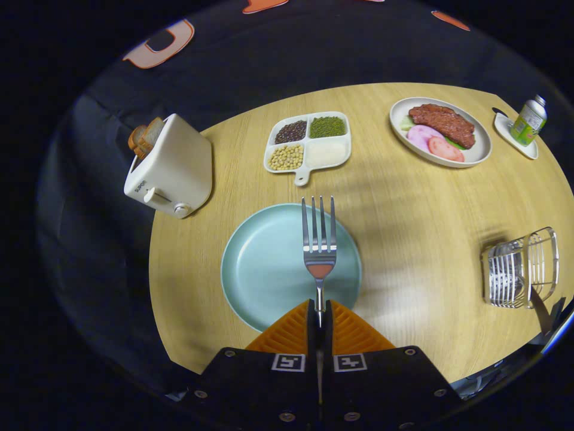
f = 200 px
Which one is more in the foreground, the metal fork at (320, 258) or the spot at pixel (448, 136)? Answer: metal fork at (320, 258)
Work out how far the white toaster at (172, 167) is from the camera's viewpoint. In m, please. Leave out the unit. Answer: 0.298
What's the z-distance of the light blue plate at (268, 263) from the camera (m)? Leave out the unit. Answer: 0.292
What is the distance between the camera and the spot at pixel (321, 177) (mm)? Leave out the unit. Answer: 323
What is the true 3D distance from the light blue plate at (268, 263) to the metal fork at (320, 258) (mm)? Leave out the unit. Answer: 157
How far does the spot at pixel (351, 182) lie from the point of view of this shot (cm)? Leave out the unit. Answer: 29.8
